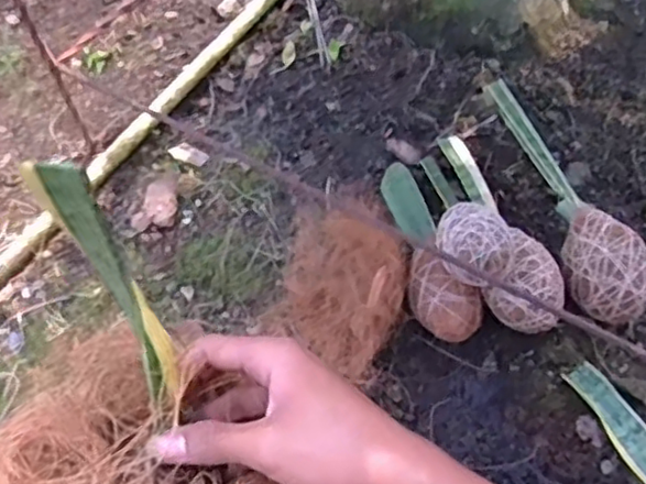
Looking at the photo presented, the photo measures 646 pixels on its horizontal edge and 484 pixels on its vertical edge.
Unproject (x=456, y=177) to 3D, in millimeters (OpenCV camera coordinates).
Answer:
(151, -73, 800)

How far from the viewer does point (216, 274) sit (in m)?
0.77

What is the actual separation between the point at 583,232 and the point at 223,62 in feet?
1.71

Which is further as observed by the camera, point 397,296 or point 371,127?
point 371,127

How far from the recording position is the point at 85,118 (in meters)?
0.89

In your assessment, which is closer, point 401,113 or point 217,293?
point 217,293

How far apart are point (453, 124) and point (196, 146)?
31.7 cm

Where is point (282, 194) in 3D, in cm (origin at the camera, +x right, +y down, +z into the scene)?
(-4.7, -5.5, 81.6)

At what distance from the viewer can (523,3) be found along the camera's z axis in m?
0.94

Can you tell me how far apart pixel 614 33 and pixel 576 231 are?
381mm

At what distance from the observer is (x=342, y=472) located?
1.057 ft

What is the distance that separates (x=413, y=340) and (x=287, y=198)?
22.1cm

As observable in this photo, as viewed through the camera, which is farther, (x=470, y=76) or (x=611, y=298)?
(x=470, y=76)

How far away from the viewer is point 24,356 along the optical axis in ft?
2.38

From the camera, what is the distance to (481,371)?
67.4cm

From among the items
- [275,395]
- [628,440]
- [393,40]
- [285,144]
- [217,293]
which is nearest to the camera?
[275,395]

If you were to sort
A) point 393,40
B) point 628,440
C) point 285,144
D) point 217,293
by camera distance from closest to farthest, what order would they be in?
point 628,440 → point 217,293 → point 285,144 → point 393,40

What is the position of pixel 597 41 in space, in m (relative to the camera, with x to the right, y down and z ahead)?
(0.364, -0.267, 0.933)

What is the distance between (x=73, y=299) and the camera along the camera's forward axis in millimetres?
752

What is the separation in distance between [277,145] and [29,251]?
12.11 inches

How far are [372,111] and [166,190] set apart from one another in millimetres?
276

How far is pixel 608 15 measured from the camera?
961 mm

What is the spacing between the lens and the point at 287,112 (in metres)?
0.90
